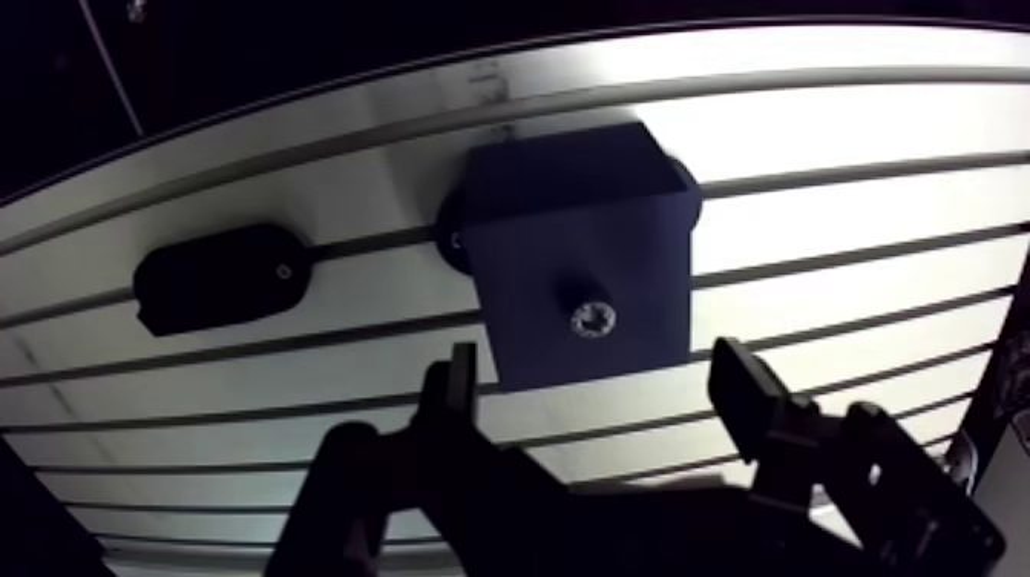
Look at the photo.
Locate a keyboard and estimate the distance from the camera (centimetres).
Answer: This image doesn't seem to have a keyboard in it.
